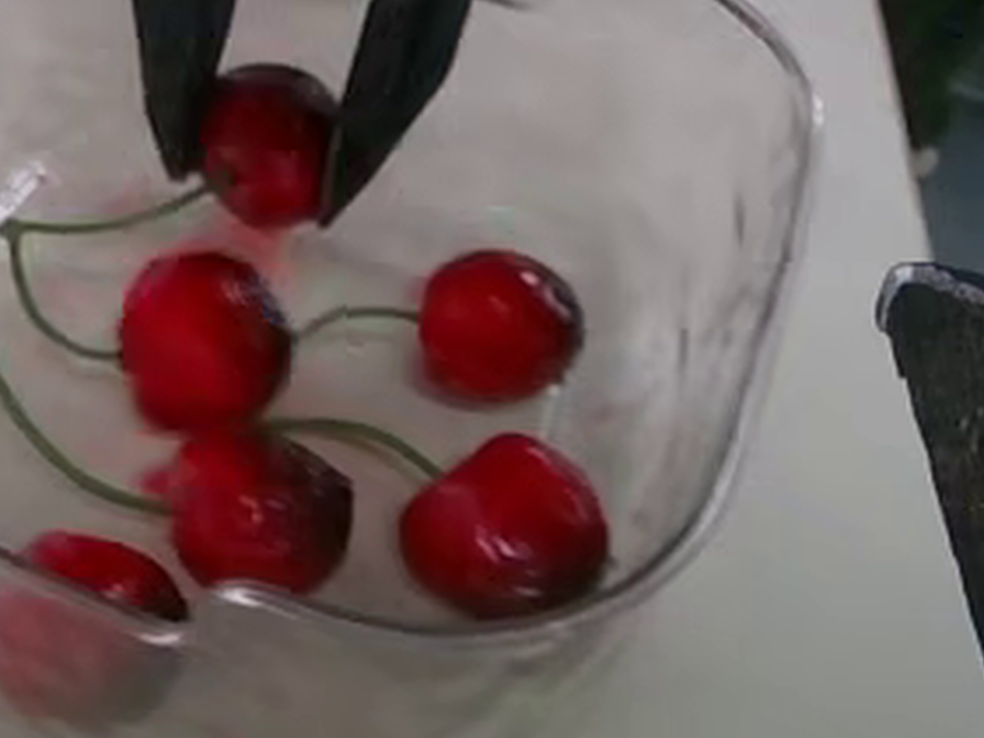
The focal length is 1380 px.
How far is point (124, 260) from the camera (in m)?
0.266
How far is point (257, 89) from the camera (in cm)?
25.2
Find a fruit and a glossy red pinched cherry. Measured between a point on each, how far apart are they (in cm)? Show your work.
Fruit: at (201, 320), depth ≈ 22.7 cm
Glossy red pinched cherry: at (506, 536), depth ≈ 21.2 cm
Difference across the image ≈ 5.8 cm
Depth difference = 22.7 − 21.2 = 1.5 cm
Total distance = √(difference across the image² + depth difference²) = √(5.8² + 1.5²) = 6.0 cm
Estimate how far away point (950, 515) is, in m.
0.093
